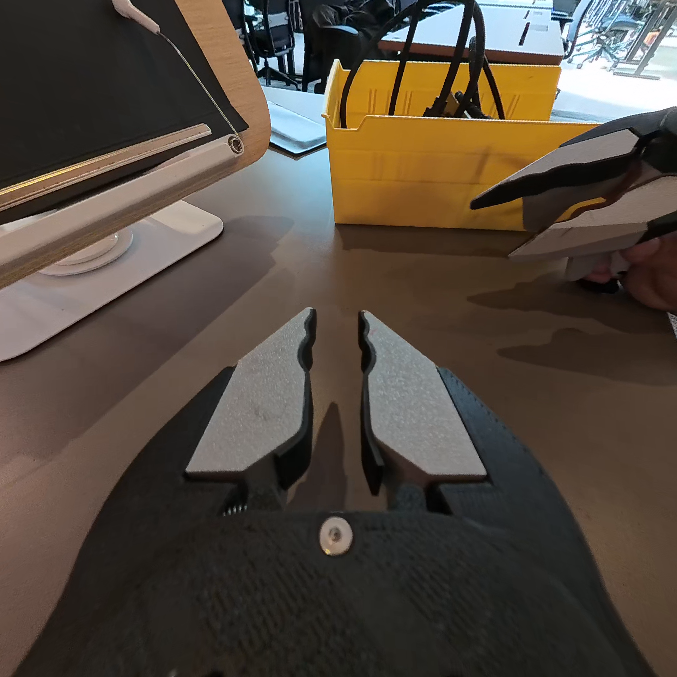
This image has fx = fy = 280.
Pixel (x=59, y=385) or pixel (x=424, y=187): which one is farther away from the camera?
(A) pixel (x=59, y=385) (B) pixel (x=424, y=187)

B

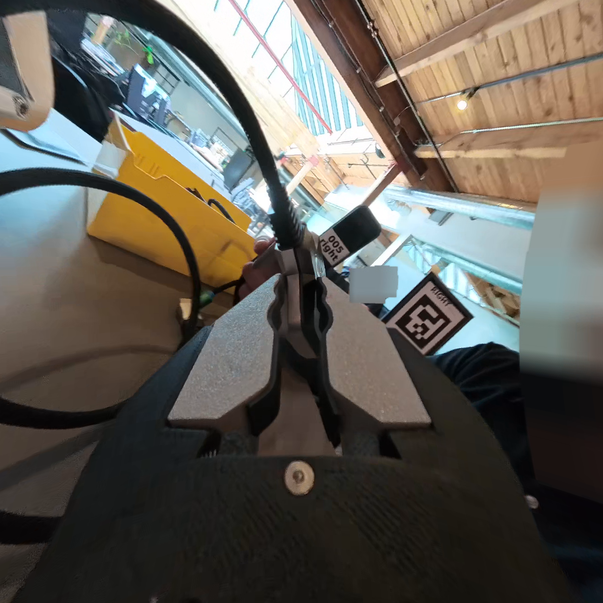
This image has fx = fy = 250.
Pixel (x=240, y=408) or pixel (x=72, y=315): which one is farther away from the camera?
(A) pixel (x=72, y=315) (B) pixel (x=240, y=408)

A

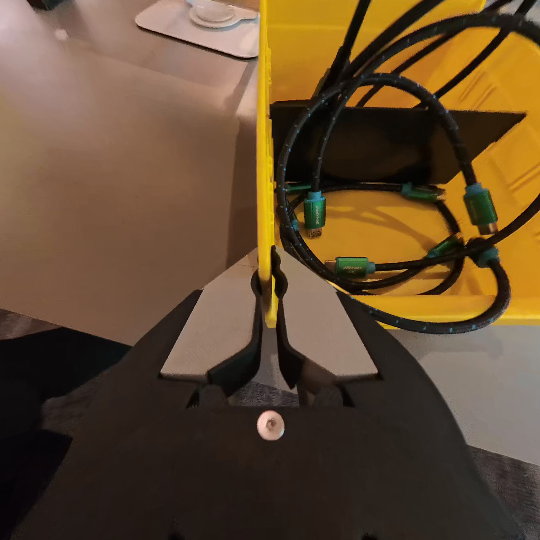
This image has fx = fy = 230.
Pixel (x=268, y=2) or pixel (x=350, y=80): which one is farther away from the camera?
(A) pixel (x=268, y=2) (B) pixel (x=350, y=80)

A

